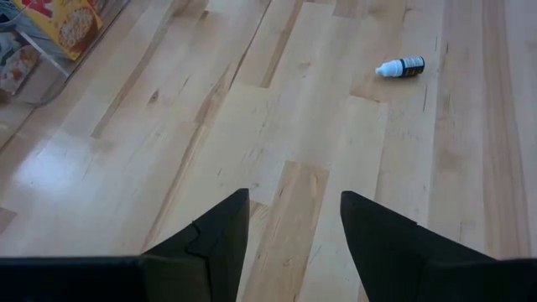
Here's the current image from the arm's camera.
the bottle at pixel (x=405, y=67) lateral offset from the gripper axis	0.131 m right
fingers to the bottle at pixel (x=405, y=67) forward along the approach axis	0.202 m
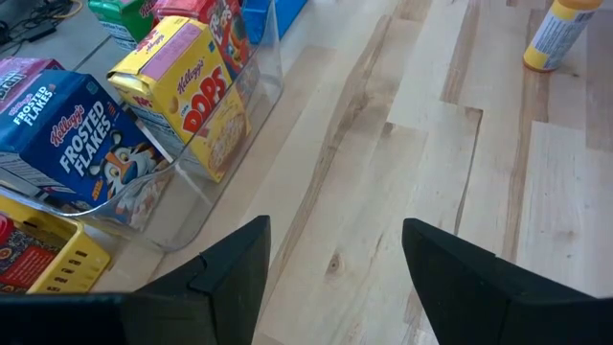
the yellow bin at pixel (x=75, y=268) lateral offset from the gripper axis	0.193 m left
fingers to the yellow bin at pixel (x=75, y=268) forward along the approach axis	0.102 m
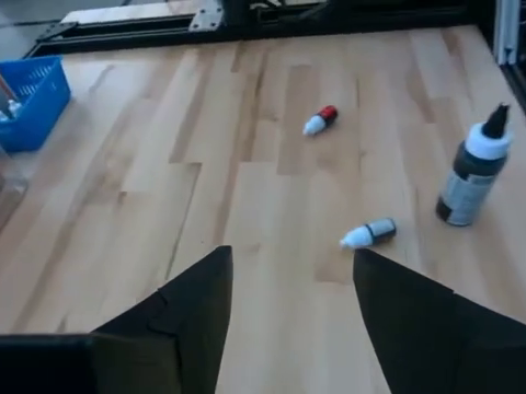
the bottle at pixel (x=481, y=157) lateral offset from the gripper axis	0.150 m right
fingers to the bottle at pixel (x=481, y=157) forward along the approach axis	0.157 m
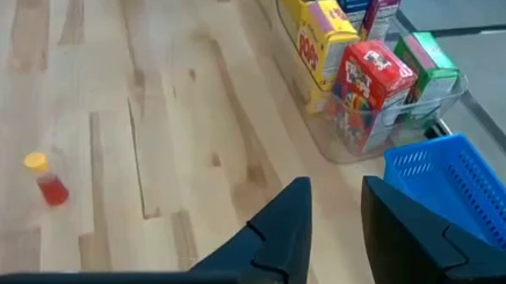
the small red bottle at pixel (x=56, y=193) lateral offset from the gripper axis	0.249 m left
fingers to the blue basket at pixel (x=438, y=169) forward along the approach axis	0.329 m
